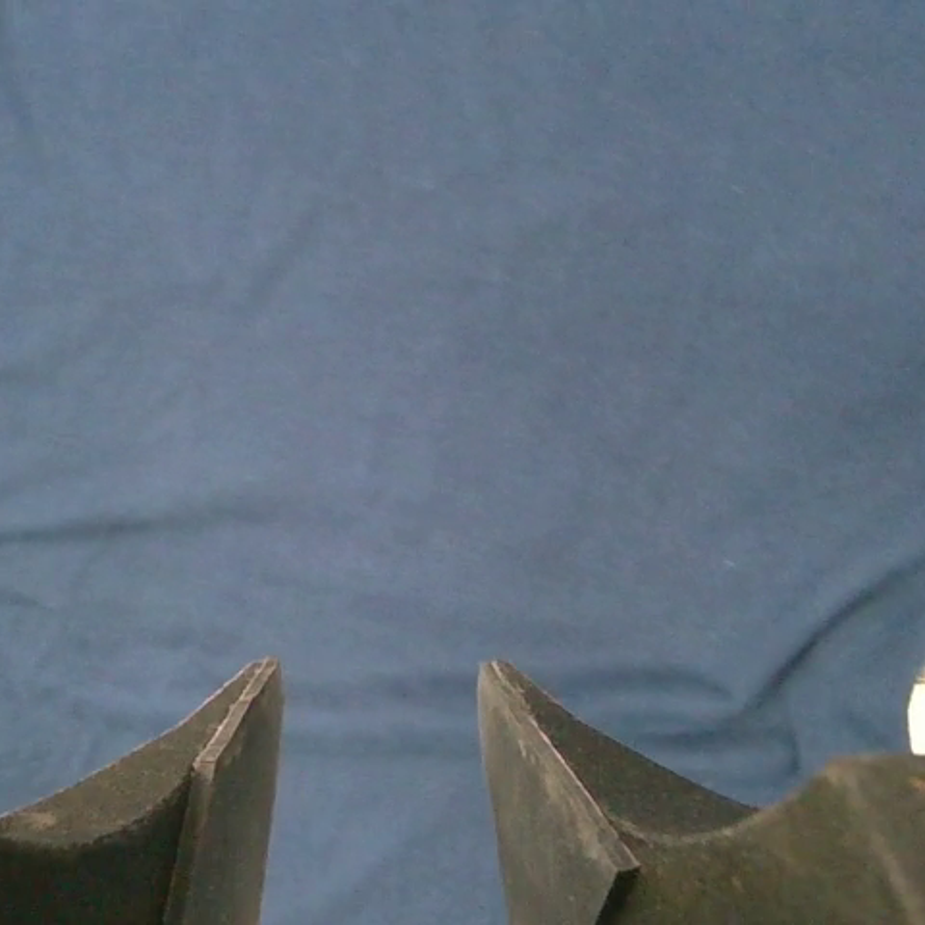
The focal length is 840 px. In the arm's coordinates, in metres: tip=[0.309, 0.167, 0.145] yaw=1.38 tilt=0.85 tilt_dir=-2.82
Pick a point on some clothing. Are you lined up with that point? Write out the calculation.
Clothing: at (573, 338)
Going straight down, the gripper lands at: (583, 578)
Offset right in the picture ≈ -0.002 m
Offset up in the picture ≈ 0.075 m
Picture right, in the arm's axes = (cos(yaw), sin(yaw)) = (cos(1.38), sin(1.38)) = (0.190, 0.982)
Picture up, in the arm's axes = (-sin(yaw), cos(yaw)) = (-0.982, 0.190)
Move = offset right × picture right + offset up × picture up = -0.002 × (0.190, 0.982) + 0.075 × (-0.982, 0.190) = (-0.074, 0.012) m
Goal = tip + move = (0.309, 0.167) + (-0.074, 0.012) = (0.235, 0.179) m
Distance to move = √((-0.074)² + 0.012²) = 0.075 m
Lined up (within 0.02 m)? 0.075 ≥ 0.02, so no
